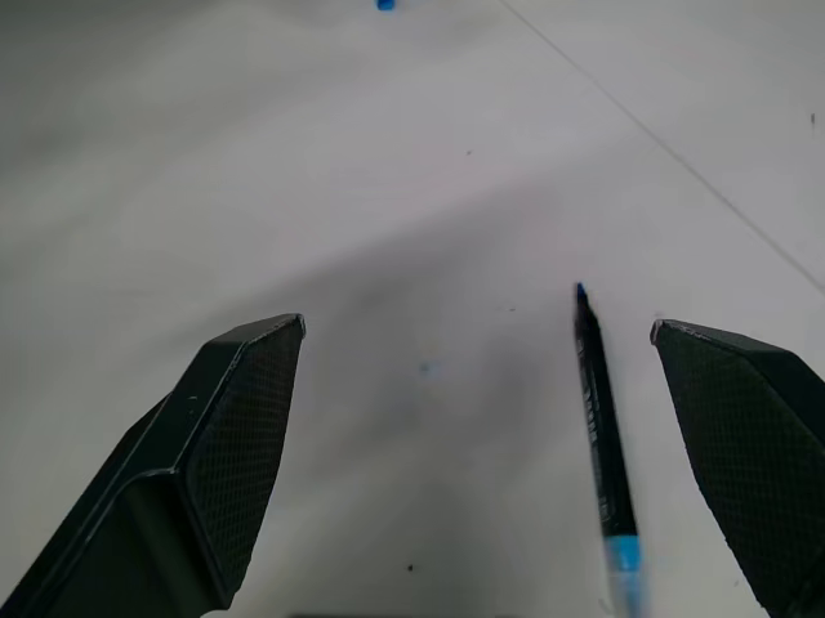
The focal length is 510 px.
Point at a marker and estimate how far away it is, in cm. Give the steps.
Location: (602, 425)
Edges: (591, 453), (622, 448)
Size in pixels = sqrt((622 - 591)**2 + (453 - 448)**2) = 31 px
True size ~ 1.2 cm
Depth = focal length * true size / size in pixels = 510 * 1.2 / 31 = 19.7 cm
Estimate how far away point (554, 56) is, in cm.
34.4
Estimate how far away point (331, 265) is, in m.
0.224
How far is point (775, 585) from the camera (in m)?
0.067
